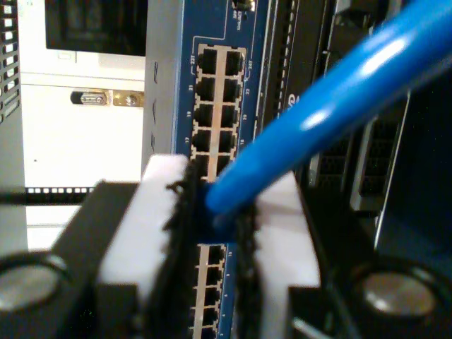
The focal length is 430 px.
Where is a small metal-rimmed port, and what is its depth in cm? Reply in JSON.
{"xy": [207, 59], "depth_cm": 22.8}
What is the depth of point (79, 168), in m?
2.325
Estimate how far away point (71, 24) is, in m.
2.103
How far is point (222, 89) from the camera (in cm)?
23.5
